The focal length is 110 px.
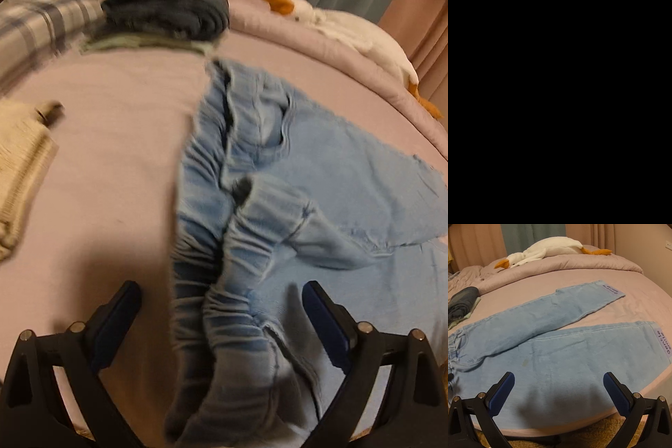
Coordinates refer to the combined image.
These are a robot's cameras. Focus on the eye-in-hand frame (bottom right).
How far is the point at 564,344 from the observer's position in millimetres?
230

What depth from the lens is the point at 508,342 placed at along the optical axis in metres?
0.228

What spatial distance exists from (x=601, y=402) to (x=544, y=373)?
11.8 centimetres

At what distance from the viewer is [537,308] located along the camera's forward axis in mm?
331

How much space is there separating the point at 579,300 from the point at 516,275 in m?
0.447

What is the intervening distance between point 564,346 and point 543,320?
87 mm

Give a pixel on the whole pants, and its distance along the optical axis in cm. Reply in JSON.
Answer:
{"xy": [559, 355], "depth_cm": 21.4}

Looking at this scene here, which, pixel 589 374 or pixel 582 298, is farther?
pixel 582 298

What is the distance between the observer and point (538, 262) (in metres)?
0.530

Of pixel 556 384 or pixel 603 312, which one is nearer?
pixel 556 384

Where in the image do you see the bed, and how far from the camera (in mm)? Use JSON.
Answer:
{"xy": [645, 307], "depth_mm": 293}

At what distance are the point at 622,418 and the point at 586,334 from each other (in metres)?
0.197

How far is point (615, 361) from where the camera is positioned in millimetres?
190

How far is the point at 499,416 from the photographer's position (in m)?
0.135

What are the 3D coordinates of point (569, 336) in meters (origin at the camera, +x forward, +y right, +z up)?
(0.242, 0.022, -0.002)

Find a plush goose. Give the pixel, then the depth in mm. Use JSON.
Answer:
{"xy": [549, 253], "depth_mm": 601}

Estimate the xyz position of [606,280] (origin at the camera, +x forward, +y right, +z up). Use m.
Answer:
(0.434, 0.230, 0.276)

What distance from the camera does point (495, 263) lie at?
0.796 meters

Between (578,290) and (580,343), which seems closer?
(580,343)

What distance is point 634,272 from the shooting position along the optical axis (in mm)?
561
